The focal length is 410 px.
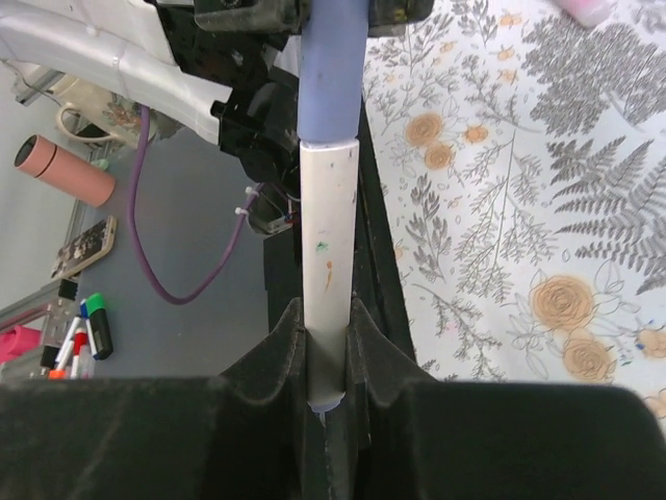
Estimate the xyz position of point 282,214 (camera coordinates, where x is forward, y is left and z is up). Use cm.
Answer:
(47.2, 5.9, 4.7)

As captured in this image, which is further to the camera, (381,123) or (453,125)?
(381,123)

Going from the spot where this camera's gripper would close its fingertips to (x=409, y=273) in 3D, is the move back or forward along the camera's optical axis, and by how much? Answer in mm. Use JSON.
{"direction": "forward", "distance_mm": 209}

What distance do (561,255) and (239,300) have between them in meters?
0.316

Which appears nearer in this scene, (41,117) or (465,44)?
(465,44)

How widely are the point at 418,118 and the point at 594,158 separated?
17.0 cm

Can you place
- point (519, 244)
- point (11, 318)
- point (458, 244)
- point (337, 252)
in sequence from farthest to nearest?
point (11, 318) > point (458, 244) > point (519, 244) > point (337, 252)

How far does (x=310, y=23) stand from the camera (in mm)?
77

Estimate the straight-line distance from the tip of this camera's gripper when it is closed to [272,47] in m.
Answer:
0.177

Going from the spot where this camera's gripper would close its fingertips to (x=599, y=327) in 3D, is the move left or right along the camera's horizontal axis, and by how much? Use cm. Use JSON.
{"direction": "right", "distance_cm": 18.0}

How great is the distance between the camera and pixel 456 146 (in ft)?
1.263

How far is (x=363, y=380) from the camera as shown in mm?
76

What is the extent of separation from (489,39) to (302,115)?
41.4 centimetres

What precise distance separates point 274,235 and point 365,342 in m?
0.375

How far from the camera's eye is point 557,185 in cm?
32.2

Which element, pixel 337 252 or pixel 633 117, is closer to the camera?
pixel 337 252

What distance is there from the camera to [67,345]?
576 mm

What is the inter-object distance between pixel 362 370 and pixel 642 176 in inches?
12.33

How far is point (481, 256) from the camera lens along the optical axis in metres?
0.331

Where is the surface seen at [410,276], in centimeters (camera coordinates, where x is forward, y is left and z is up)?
(35.7, -6.7, -1.9)

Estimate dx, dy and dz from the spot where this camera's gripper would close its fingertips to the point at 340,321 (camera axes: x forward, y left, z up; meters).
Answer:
(-0.035, -0.003, 0.001)

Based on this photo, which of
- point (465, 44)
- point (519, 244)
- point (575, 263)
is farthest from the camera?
point (465, 44)

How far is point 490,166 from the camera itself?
358 mm

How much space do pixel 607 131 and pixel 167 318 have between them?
49.4cm

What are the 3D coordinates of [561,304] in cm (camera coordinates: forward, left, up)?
(28.8, -16.2, -3.5)

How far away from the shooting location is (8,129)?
1.092 meters

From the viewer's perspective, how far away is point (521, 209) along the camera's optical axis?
0.329m
